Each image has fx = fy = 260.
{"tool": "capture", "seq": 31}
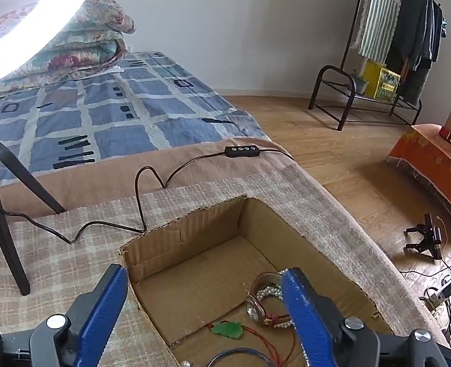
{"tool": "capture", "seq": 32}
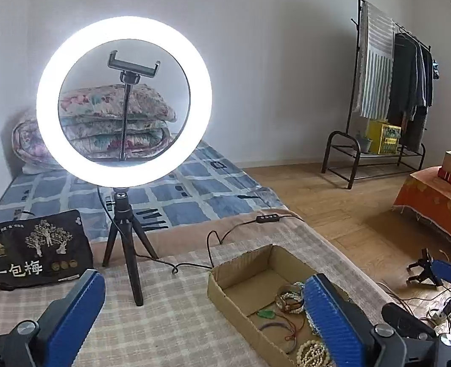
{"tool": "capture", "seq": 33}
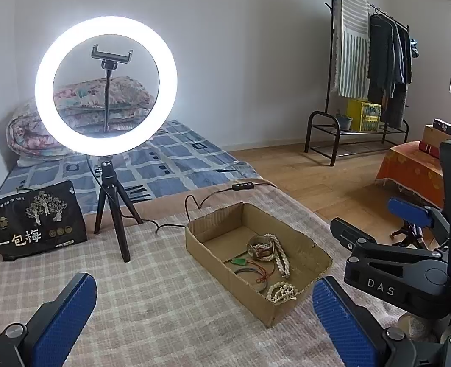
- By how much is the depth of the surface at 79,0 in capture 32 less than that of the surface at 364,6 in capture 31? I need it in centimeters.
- 17.2 centimeters
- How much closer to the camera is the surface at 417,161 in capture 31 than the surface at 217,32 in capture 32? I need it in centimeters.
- 27.5 centimeters
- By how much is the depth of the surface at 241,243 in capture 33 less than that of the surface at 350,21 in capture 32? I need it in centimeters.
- 128.6 centimeters
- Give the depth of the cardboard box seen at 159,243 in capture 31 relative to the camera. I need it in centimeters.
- 24.7 centimeters
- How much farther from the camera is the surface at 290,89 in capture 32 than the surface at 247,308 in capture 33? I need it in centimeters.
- 149.6 centimeters
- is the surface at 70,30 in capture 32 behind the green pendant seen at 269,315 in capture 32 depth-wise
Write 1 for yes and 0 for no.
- 1
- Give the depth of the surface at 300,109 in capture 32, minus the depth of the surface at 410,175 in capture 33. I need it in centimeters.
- 61.0 centimeters
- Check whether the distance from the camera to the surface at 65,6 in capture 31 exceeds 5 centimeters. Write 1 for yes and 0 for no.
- 1
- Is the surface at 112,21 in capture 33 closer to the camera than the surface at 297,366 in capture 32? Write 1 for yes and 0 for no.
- 0
